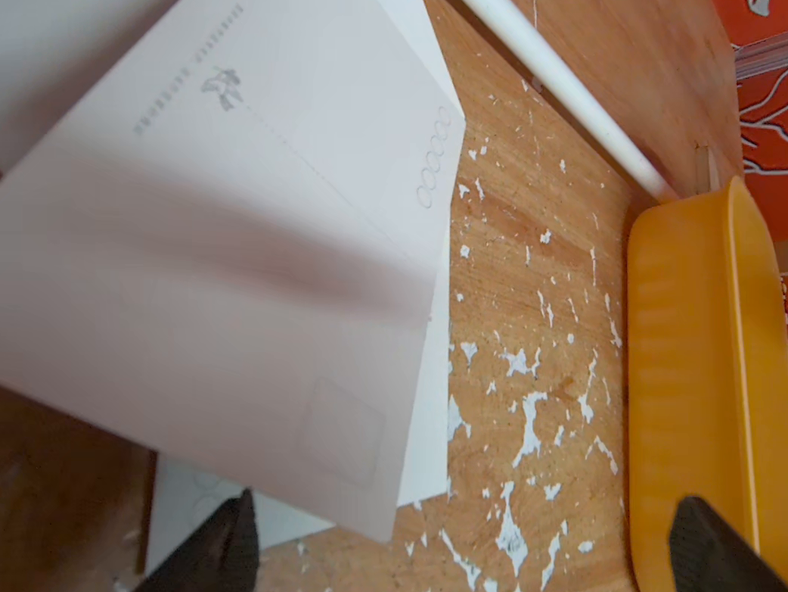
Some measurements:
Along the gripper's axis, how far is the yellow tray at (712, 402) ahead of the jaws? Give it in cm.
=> Something like 13.1 centimeters.
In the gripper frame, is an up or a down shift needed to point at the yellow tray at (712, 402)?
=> To aim directly at the yellow tray at (712, 402), the end effector must shift, in its own frame, down.
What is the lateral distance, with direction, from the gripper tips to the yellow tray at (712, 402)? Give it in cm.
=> Roughly 12.4 centimeters to the right for the yellow tray at (712, 402).
